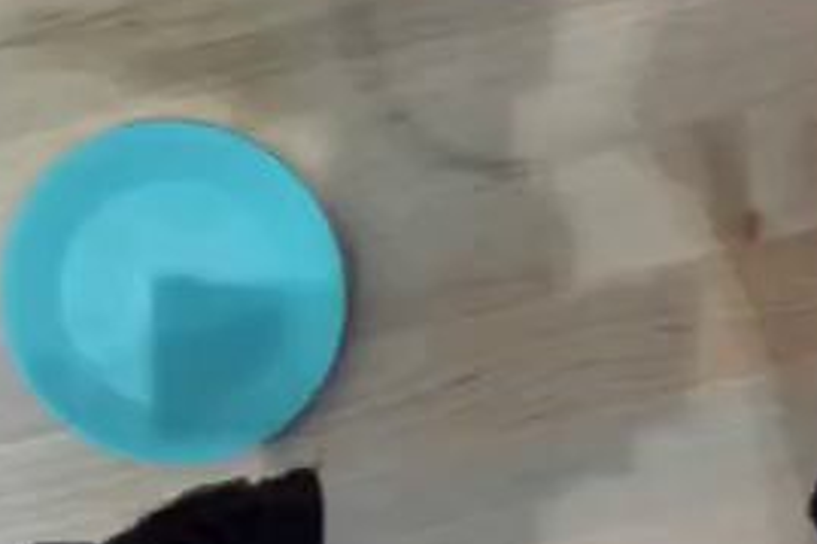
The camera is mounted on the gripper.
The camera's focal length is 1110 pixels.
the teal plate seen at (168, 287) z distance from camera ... 37 cm
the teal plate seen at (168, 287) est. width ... 11 cm
